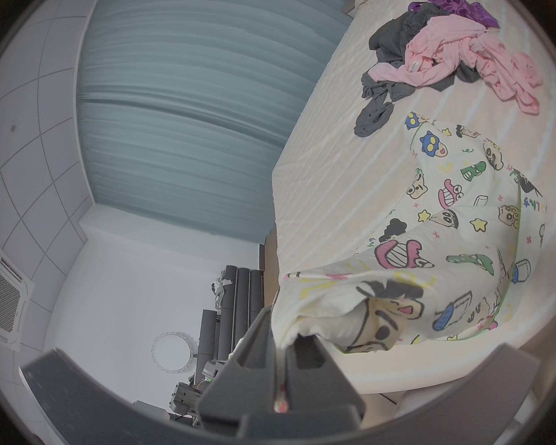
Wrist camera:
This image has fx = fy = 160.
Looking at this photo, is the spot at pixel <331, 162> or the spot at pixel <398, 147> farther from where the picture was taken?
spot at pixel <331, 162>

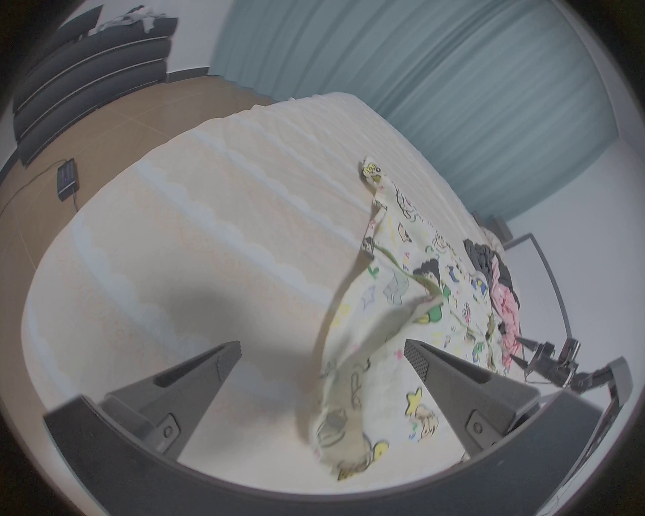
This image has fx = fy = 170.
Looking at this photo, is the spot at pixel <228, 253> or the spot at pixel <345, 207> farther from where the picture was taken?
spot at pixel <345, 207>

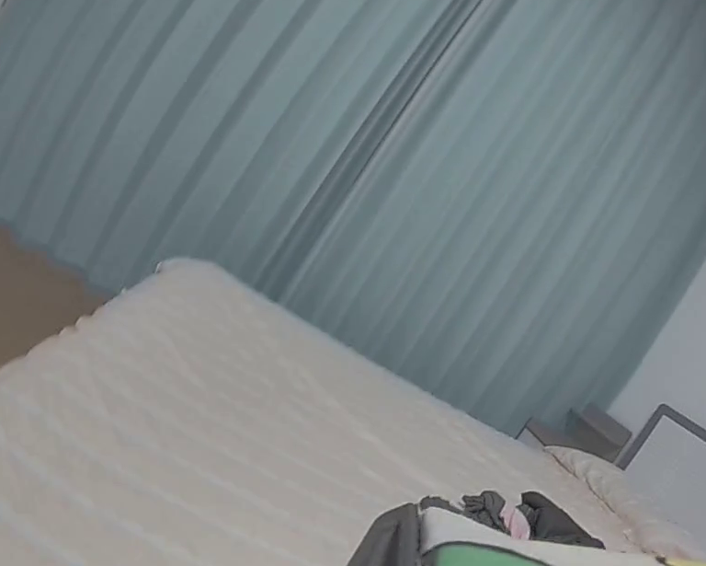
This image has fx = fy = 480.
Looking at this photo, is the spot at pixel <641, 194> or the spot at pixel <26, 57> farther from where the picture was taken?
spot at pixel <641, 194>

